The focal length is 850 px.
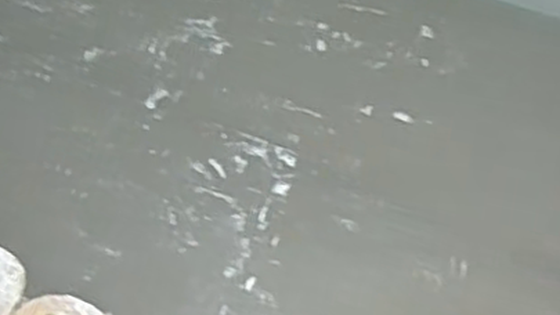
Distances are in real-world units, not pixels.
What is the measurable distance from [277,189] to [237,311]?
0.10 m

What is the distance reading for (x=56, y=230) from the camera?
0.60 m

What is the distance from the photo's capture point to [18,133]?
25.60 inches

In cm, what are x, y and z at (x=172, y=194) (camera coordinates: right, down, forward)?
(-7.9, 2.7, 61.8)

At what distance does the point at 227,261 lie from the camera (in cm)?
58.8

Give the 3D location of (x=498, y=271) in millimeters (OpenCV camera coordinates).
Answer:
(143, 75, 591)

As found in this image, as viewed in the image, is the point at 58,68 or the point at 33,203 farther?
the point at 58,68

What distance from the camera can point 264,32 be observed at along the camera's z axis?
0.71m

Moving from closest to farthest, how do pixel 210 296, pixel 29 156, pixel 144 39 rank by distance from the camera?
1. pixel 210 296
2. pixel 29 156
3. pixel 144 39

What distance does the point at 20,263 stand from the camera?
1.934 feet

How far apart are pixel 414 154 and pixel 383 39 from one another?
0.11m

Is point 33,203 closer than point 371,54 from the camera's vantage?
Yes

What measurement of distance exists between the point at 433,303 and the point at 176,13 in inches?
12.81

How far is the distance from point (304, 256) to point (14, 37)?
1.057 feet

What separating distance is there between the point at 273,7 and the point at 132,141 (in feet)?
0.59

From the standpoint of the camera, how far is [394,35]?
2.319 feet

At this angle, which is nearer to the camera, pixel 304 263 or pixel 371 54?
pixel 304 263

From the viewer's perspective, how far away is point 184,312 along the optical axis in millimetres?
565

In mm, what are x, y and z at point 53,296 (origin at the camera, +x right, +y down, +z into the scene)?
(-154, 95, 568)

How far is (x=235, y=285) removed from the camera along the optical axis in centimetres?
57.7

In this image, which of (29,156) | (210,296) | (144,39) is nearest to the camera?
(210,296)

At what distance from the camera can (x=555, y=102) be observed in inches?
27.12

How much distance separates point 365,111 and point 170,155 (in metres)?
0.15
